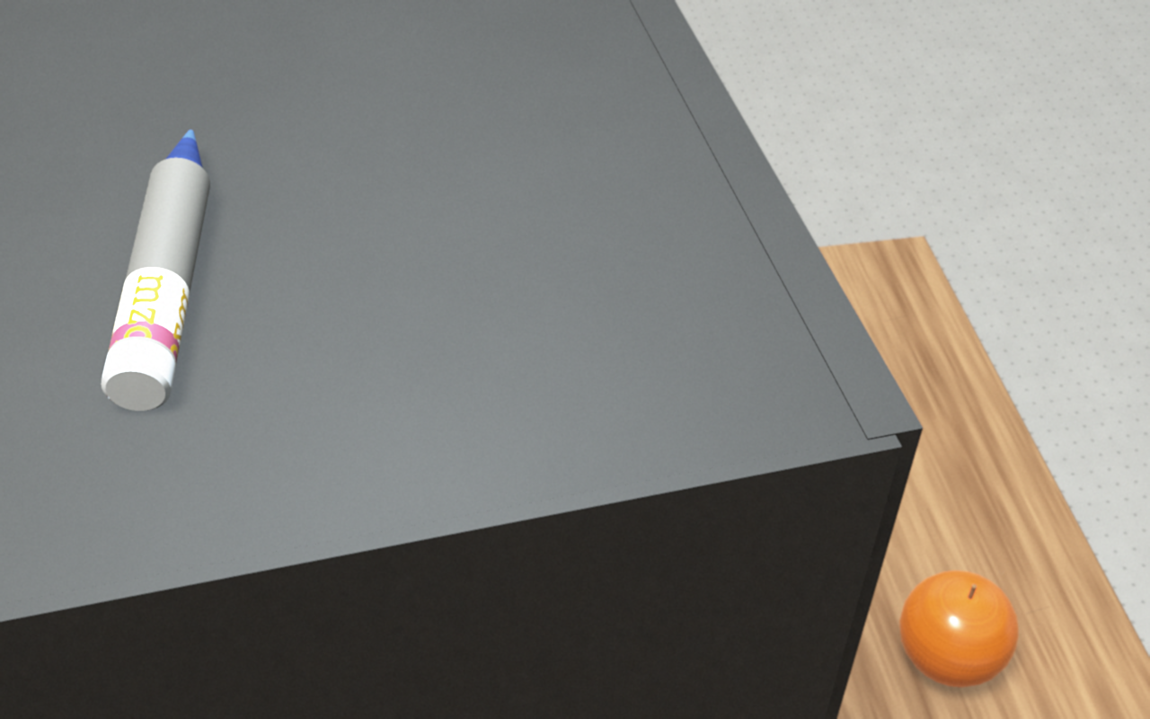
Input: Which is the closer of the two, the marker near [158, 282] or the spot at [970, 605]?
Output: The marker near [158, 282].
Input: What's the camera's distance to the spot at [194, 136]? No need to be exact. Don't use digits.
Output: Thirty-seven centimetres.
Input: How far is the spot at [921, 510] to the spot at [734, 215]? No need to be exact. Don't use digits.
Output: Fifty-six centimetres.
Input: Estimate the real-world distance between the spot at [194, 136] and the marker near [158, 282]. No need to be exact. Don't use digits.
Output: Six centimetres.
